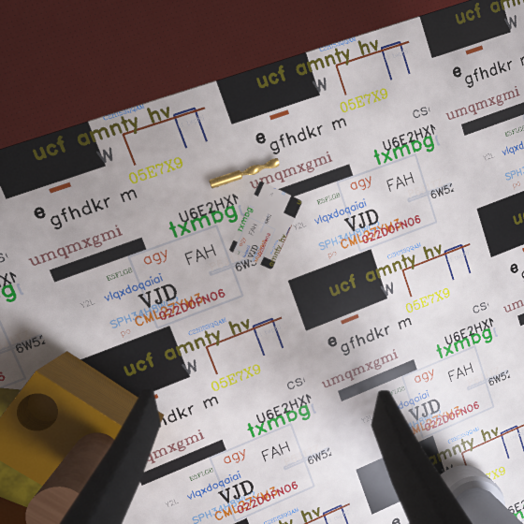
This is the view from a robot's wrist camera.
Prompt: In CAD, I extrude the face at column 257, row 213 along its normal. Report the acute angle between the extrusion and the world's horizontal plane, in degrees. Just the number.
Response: 90

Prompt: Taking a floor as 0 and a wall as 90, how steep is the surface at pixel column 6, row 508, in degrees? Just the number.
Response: 90

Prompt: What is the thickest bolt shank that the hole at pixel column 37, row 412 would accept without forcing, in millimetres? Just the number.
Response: 35

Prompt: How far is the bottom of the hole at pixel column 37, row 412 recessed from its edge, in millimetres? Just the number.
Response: 15

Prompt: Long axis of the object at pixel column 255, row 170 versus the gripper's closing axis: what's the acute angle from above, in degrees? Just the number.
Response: 19

